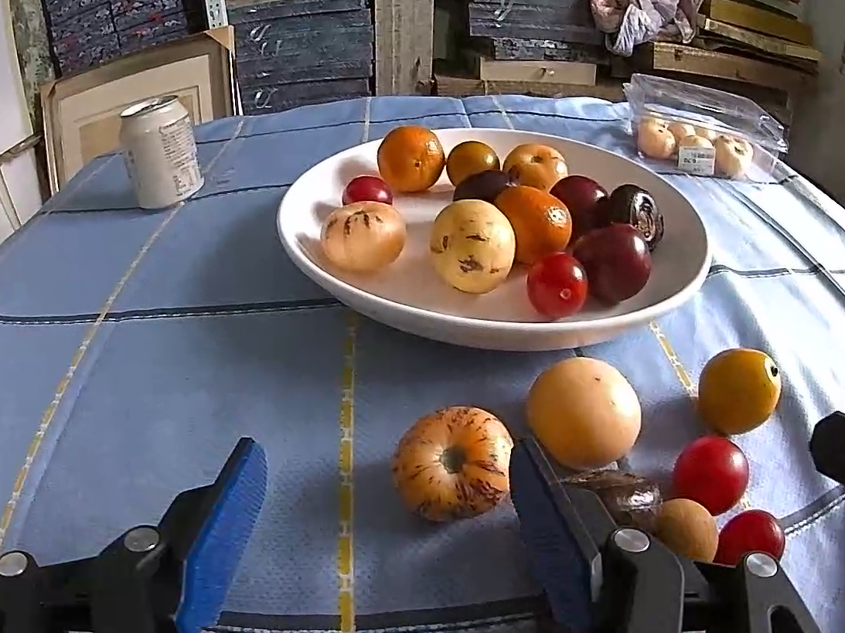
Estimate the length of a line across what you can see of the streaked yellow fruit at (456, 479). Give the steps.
Actual size ≈ 3.7 cm
Opposite edges: (443, 408), (464, 518)
Size in the image = √((464 − 443)² + (518 − 408)²) = 112 px
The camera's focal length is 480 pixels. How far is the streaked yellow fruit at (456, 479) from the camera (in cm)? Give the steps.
Distance from the camera = focal length × actual size ÷ size in the image = 480 × 3.7 ÷ 112 = 15.9 cm
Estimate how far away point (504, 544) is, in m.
0.147
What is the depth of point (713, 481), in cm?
13.0
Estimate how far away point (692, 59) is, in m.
0.971
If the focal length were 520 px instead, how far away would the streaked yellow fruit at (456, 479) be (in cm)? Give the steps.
Distance from the camera = focal length × actual size ÷ size in the image = 520 × 3.7 ÷ 112 = 17.2 cm
